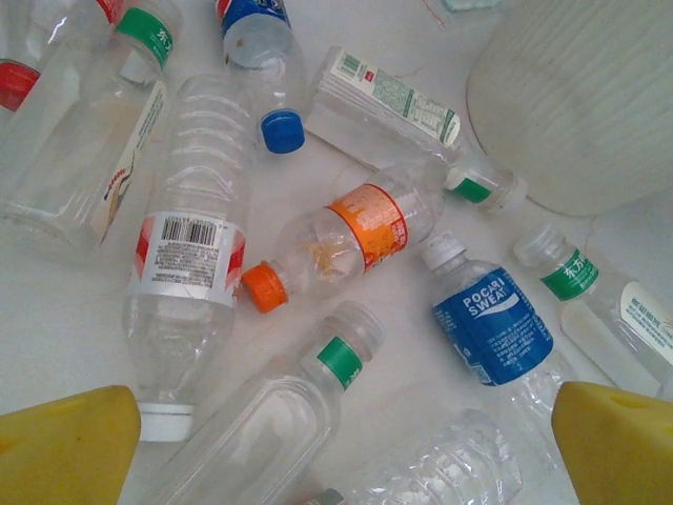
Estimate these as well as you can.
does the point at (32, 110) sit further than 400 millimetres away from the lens no
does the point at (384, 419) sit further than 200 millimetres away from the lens yes
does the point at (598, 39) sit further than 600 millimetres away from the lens no
